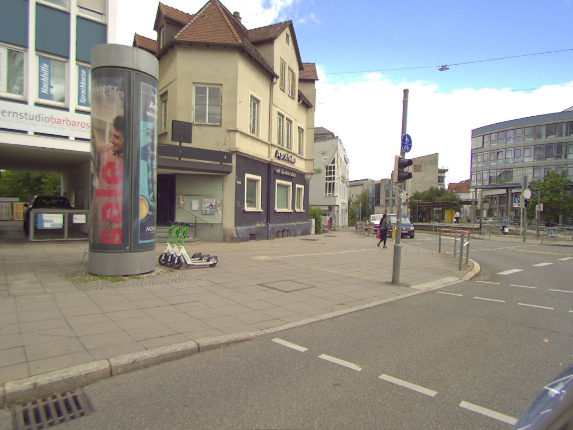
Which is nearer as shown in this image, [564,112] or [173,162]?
[173,162]

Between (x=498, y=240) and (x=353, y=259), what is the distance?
1626 centimetres

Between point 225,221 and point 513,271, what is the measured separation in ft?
36.4

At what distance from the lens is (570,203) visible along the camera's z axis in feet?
170

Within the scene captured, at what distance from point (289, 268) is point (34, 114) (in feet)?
31.2

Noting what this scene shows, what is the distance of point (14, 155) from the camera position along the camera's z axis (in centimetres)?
1334

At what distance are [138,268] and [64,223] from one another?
6.79 metres

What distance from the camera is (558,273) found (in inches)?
398

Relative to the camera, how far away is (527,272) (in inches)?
391

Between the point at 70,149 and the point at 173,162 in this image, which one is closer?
the point at 70,149

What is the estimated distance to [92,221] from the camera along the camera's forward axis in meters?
7.57

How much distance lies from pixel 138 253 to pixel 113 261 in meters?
0.52

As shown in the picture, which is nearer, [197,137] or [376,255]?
[376,255]

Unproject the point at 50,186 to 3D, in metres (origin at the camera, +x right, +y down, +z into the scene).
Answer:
(-17.09, -1.97, 24.98)

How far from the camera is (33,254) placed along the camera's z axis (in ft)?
31.5

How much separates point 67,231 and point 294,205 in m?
13.7

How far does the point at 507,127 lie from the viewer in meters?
64.2

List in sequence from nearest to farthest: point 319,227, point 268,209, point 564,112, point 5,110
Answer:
point 5,110
point 268,209
point 319,227
point 564,112

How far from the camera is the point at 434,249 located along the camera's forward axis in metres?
16.1

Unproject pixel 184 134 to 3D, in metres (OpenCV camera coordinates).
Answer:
(-4.11, -3.13, 14.10)

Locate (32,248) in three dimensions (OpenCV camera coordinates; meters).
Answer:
(-7.77, 1.00, 10.55)

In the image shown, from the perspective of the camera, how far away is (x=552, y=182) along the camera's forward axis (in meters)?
54.0

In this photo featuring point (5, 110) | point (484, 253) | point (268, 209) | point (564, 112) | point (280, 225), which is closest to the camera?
point (5, 110)
